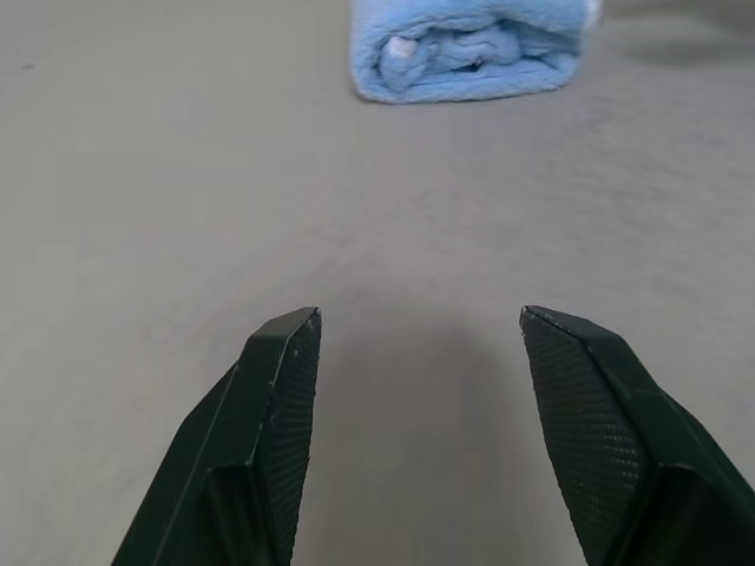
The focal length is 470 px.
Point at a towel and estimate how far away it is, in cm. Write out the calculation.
Position in the image: (466, 48)
Edges: (349, 51), (580, 51)
Size in the image = 580 - 349 = 231 px
Real size ≈ 10.3 cm
Depth = focal length · real size / size in the image = 470 · 10.3 / 231 = 21.0 cm
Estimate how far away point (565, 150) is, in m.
0.203
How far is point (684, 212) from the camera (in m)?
0.176
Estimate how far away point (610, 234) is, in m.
0.171
